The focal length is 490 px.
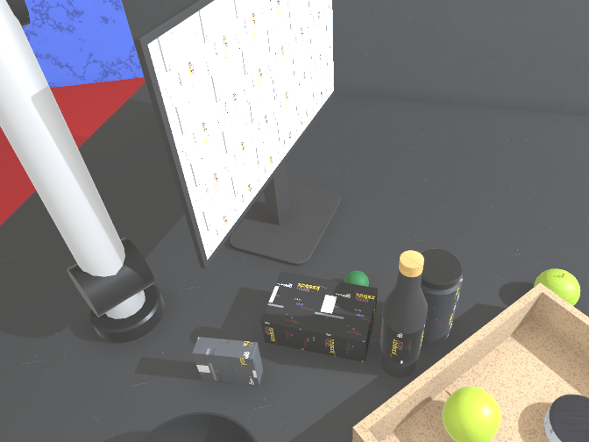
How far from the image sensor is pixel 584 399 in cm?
64.9

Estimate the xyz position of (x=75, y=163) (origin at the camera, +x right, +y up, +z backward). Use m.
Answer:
(-0.279, 0.074, -0.657)

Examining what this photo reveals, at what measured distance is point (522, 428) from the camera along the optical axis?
0.663m

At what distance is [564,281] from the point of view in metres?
0.766

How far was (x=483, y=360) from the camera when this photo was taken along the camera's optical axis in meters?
0.743

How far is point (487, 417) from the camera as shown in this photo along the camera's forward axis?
60.8cm

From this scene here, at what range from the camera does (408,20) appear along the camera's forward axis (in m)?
1.194

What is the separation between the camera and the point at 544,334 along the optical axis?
768mm

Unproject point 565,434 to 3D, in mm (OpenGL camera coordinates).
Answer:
(352, -277, -618)

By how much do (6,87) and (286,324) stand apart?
46.8cm

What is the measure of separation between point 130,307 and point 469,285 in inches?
22.55

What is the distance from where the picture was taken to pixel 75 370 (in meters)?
0.795

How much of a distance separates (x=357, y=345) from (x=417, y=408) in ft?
0.398

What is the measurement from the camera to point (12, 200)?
2.565m

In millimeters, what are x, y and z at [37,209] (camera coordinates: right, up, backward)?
(-545, 25, -1095)

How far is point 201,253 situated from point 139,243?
1.088 feet
